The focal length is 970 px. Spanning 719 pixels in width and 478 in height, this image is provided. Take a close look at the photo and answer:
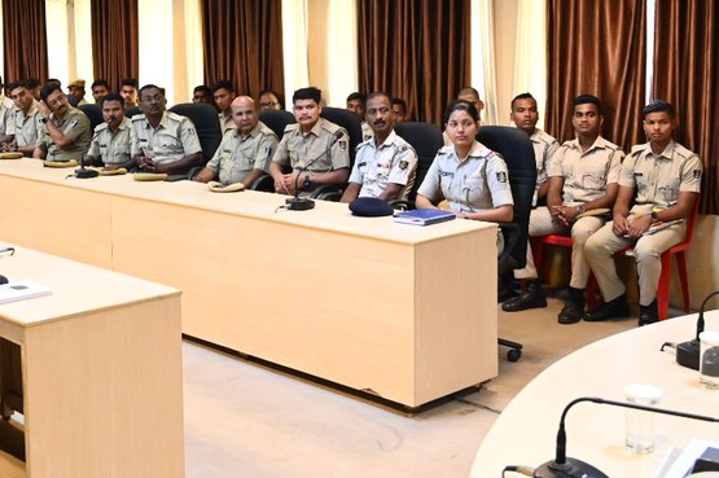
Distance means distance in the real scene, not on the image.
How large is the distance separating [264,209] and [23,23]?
736 cm

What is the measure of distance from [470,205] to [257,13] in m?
3.77

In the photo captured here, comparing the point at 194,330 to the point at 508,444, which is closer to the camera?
the point at 508,444

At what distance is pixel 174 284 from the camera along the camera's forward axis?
16.1 feet

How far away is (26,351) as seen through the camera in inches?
106

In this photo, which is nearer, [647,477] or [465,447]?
[647,477]

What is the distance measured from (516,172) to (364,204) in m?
0.85

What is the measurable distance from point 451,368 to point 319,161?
2.53 metres

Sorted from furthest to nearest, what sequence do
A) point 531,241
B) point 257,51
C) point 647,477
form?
point 257,51 > point 531,241 > point 647,477

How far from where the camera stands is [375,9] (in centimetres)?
721

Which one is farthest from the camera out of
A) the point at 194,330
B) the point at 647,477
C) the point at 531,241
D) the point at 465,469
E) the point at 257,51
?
the point at 257,51

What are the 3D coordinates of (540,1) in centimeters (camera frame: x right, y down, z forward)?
(119, -156, 636)

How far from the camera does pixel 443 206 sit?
516 centimetres

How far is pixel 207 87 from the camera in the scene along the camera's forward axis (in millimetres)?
8490

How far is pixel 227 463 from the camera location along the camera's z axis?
3.58m

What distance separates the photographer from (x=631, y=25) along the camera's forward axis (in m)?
5.91

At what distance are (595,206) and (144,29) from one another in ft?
17.3

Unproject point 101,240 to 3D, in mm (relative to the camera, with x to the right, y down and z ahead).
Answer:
(-1420, 6, 5252)

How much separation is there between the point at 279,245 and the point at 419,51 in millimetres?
3163

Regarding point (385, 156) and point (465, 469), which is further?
point (385, 156)

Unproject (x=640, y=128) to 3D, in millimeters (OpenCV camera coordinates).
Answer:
(1688, -678, 5979)

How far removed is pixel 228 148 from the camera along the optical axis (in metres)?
6.54

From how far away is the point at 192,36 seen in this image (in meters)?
8.79
